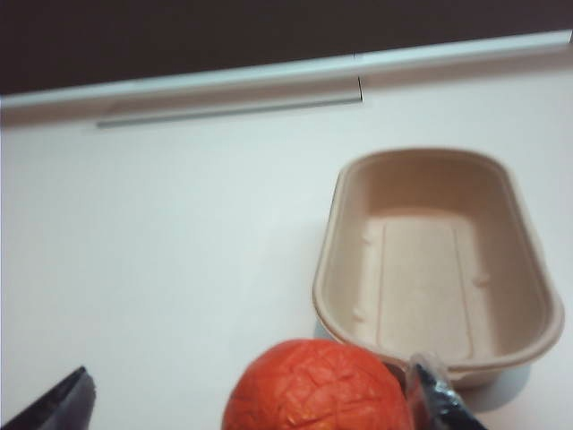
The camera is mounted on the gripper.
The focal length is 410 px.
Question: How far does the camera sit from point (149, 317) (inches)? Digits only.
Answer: 10.8

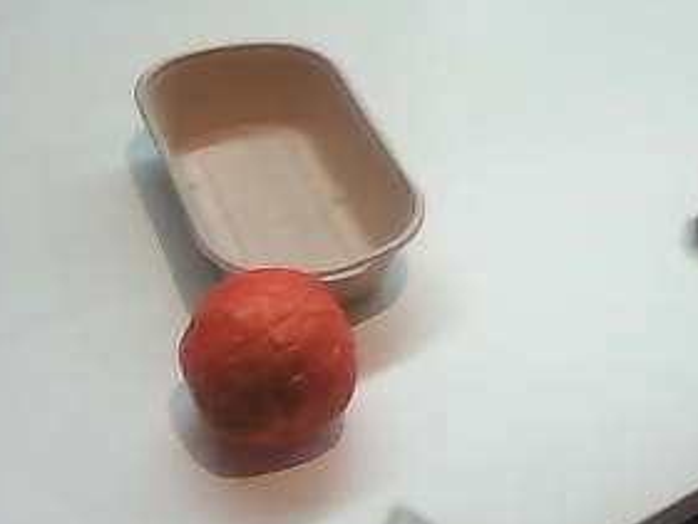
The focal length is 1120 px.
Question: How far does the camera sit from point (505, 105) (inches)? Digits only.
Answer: 27.4

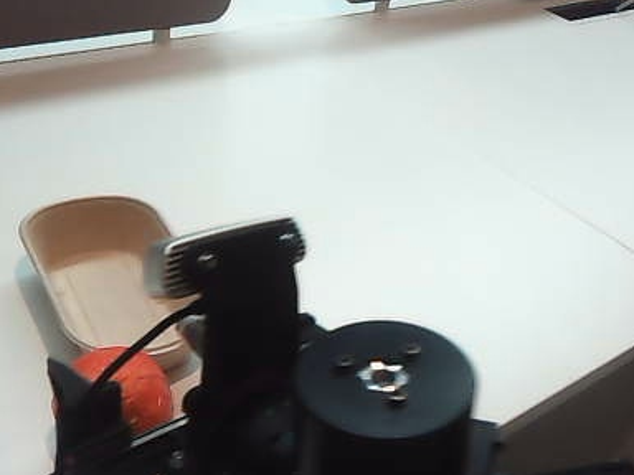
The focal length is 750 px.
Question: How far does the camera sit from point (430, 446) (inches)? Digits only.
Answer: 8.9

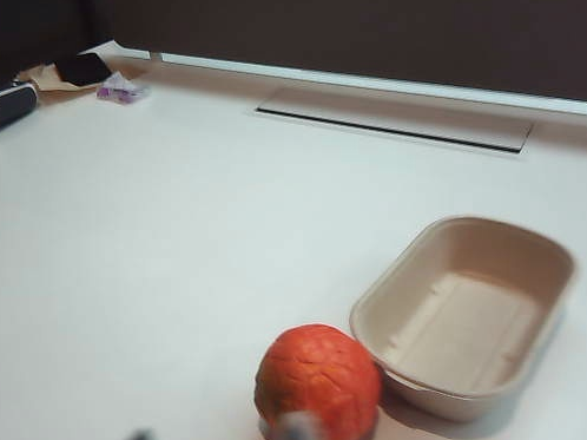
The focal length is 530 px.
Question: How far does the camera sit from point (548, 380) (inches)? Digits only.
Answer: 14.7

